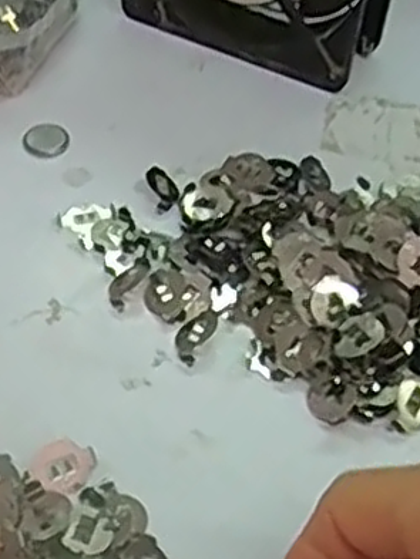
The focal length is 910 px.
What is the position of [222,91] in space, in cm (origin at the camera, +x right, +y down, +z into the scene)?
(0.5, -8.5, 41.8)

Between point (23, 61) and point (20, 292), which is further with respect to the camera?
point (23, 61)

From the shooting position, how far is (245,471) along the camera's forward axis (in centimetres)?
28.8

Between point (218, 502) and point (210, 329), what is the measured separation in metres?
0.066

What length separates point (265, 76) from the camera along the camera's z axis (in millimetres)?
427

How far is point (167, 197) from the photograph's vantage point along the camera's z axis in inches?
14.22

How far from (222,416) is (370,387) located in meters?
0.048

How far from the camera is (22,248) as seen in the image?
0.341m

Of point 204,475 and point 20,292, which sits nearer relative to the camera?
point 204,475

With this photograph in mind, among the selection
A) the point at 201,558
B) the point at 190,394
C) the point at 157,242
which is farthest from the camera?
the point at 157,242

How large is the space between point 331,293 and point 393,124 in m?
0.118

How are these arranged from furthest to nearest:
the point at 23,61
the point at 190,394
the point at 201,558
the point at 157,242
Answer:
the point at 23,61, the point at 157,242, the point at 190,394, the point at 201,558

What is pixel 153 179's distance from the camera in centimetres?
36.5

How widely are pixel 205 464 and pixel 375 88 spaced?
208 mm

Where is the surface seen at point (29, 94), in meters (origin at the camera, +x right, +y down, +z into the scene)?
(-0.081, -0.083, 0.404)

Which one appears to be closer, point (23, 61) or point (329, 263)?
point (329, 263)

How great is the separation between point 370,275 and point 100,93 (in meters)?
0.157

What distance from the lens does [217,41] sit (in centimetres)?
43.9

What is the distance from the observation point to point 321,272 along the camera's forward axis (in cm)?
32.5

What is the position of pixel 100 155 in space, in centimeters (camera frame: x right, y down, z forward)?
(-4.6, -5.2, 38.3)

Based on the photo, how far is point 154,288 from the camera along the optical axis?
32.9 centimetres

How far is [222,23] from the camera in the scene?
17.15 inches
